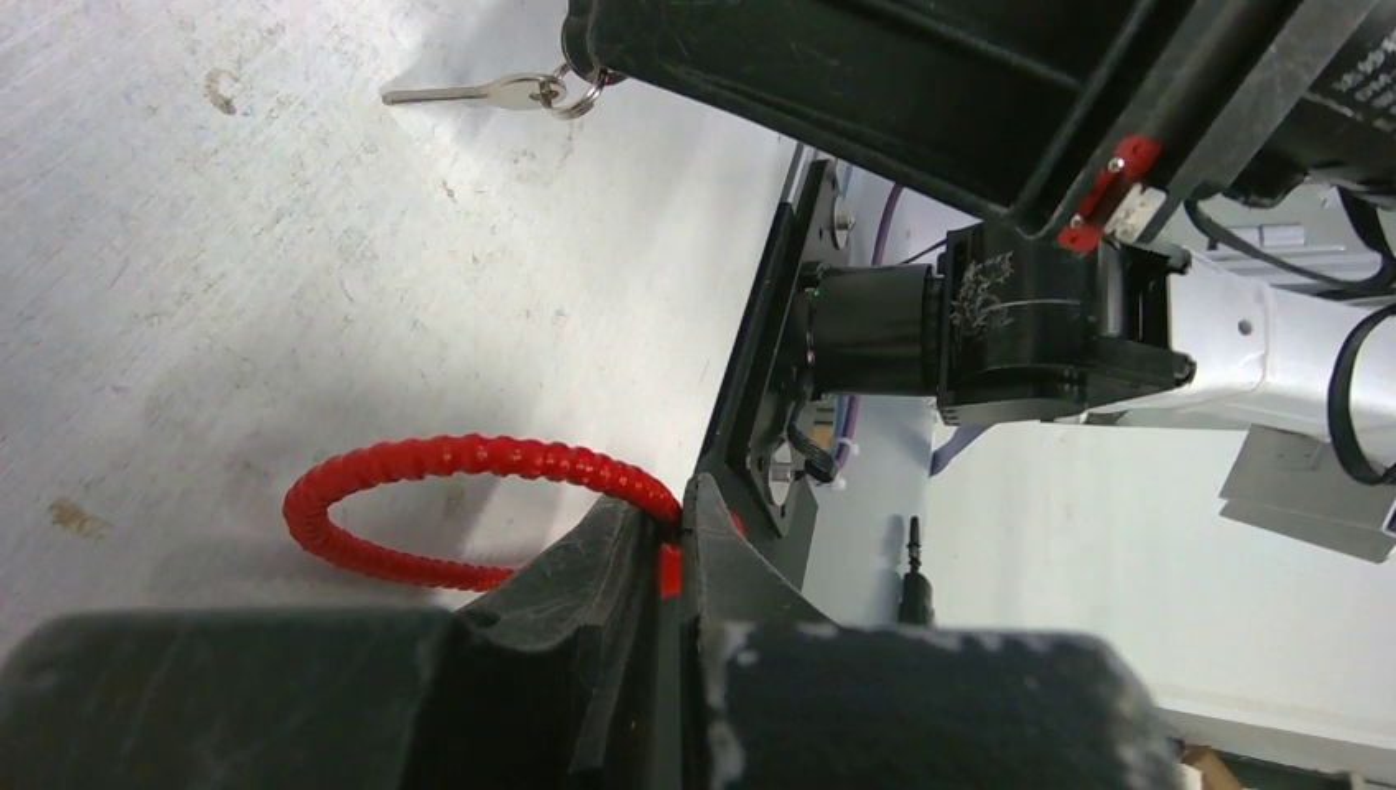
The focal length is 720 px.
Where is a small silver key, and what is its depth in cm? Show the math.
Position in the image: (521, 91)
Edge pixels: (386, 91), (567, 91)
Apparent span = 567 - 386 = 181 px
True span ~ 3.4 cm
Depth = focal length * true span / apparent span = 720 * 3.4 / 181 = 13.5 cm
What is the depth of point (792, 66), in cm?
11.9
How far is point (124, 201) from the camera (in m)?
0.093
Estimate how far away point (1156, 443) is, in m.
2.282
